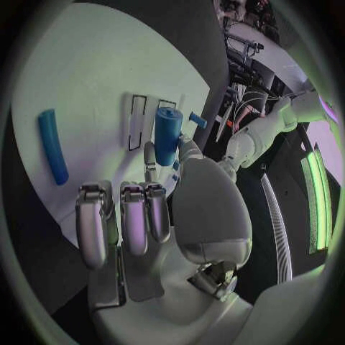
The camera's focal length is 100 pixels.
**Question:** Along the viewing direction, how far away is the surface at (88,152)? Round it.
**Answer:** 3 inches.

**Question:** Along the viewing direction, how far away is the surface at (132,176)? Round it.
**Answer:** 7 inches.

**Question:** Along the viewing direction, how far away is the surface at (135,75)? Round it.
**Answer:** 3 inches.

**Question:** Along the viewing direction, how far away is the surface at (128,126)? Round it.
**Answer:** 4 inches.

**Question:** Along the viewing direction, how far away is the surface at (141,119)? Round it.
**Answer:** 4 inches.

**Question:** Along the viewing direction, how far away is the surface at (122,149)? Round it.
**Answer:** 5 inches.

